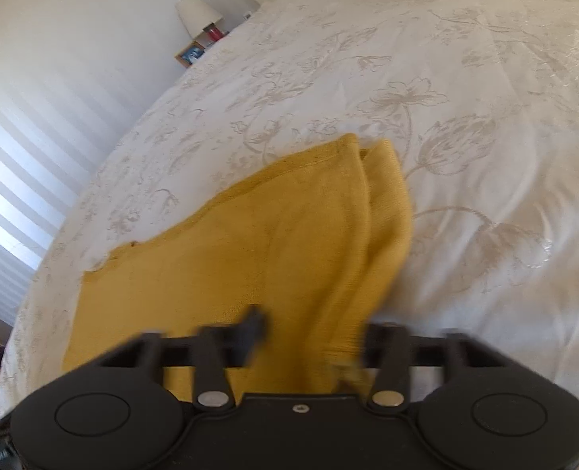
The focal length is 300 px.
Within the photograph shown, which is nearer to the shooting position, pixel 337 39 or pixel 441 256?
pixel 441 256

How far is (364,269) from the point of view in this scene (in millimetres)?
136

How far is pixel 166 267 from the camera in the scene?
0.24m

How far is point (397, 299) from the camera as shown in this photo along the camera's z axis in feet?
0.42

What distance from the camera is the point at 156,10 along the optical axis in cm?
117.4

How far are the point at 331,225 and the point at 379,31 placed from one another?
297 millimetres

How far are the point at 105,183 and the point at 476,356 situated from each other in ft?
2.48

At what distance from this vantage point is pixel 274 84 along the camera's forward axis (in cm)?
35.9

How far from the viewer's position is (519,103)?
0.14m

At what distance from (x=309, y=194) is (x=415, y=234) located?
0.07 m

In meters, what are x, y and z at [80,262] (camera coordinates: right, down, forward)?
(-0.374, 0.046, 0.436)

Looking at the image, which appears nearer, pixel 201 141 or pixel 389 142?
pixel 389 142

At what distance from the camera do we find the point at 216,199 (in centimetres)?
24.0

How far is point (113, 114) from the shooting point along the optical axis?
120.9 cm

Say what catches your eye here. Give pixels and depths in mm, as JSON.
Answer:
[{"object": "garment", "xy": [220, 269], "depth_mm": 194}]

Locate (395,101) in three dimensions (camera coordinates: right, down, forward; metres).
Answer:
(0.082, -0.106, 0.207)

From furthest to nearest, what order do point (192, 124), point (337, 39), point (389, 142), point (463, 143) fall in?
point (192, 124), point (337, 39), point (389, 142), point (463, 143)

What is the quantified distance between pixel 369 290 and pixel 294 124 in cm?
18.9
